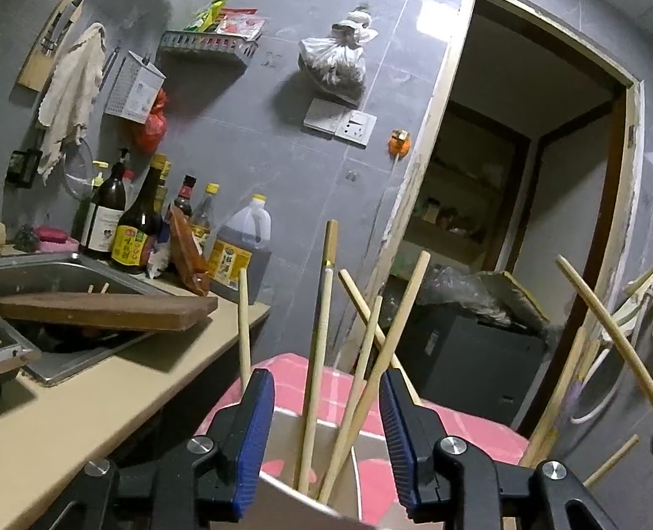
Q: What's the range from the camera to pixel <347, 163>? A rough figure will do.
A: 33 inches
Q: So how far away from us is pixel <126, 116> in this picture? A rough figure will do.
A: 27 inches
Q: How far from the camera would you say pixel <133, 33> is? A rough figure will do.
A: 25 inches
Q: ok so pixel <500, 69> and pixel <133, 73>, which one is further away from the camera in this shot
A: pixel <500, 69>
Q: Depth-wise, how much farther is pixel <471, 247> than pixel <104, 225>? A rough figure will do.
A: 57 inches
Q: From pixel <471, 247>, how far is pixel <500, 69>? A rough figure will do.
A: 44 inches
